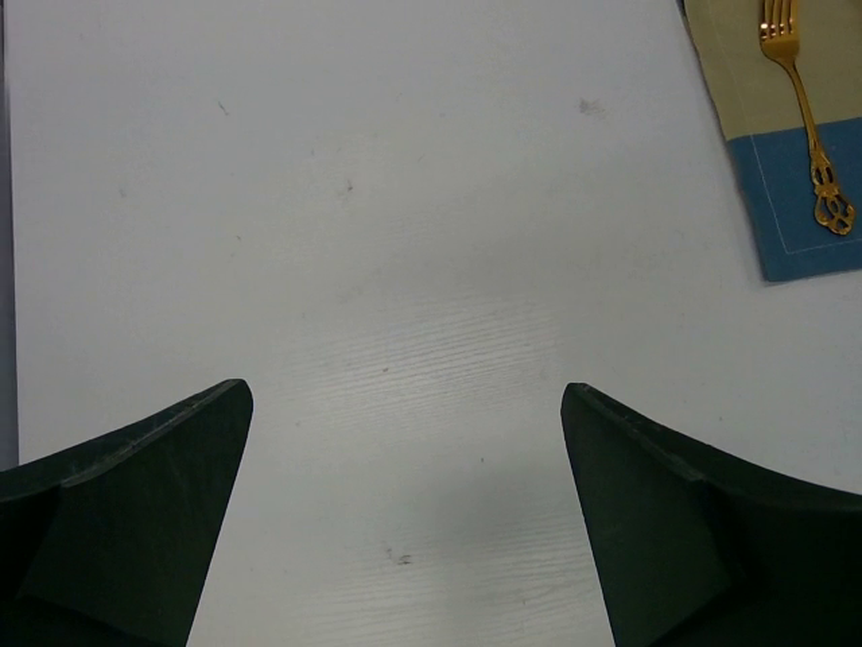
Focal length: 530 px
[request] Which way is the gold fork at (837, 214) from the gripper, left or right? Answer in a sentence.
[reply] That's right.
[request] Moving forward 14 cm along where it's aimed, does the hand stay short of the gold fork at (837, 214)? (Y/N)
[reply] Y
